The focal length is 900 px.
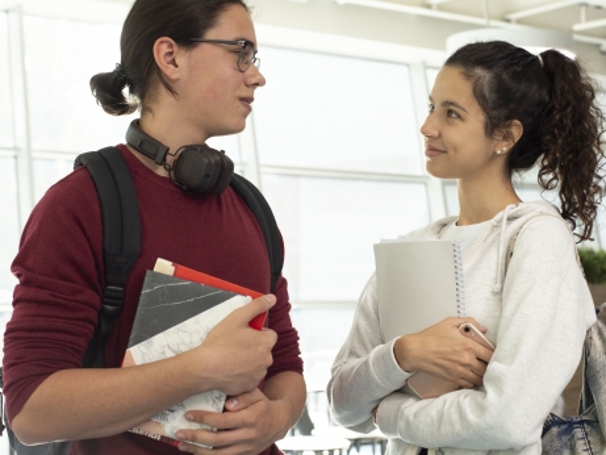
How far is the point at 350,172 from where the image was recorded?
9.93 m

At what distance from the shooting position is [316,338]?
9.47 m

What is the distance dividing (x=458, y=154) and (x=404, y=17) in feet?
27.4

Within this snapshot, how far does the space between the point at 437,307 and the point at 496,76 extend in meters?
0.53

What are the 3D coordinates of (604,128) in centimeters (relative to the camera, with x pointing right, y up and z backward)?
(68, 22, -200)

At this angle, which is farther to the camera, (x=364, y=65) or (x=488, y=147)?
(x=364, y=65)

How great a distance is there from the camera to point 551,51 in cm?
194

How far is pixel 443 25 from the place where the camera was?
10.2m

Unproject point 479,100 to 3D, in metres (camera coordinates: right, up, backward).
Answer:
(0.37, 0.27, -1.87)

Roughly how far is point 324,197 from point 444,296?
26.9ft

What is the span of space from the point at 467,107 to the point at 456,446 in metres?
0.71

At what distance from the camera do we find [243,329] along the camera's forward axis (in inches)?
52.9

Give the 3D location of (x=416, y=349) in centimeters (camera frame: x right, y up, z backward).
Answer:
(21, -22, -163)

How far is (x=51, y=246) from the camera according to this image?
1.34 metres

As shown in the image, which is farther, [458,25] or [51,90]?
[458,25]

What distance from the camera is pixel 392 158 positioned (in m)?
10.4

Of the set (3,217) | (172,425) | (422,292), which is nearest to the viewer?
(172,425)

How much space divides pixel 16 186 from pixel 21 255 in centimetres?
678

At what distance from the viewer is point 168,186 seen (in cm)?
153

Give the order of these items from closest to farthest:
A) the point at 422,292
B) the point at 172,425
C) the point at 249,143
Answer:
the point at 172,425, the point at 422,292, the point at 249,143

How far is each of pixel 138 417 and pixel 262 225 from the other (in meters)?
0.52

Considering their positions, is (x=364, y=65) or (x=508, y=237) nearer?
(x=508, y=237)

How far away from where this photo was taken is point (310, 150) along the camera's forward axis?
9.75 meters
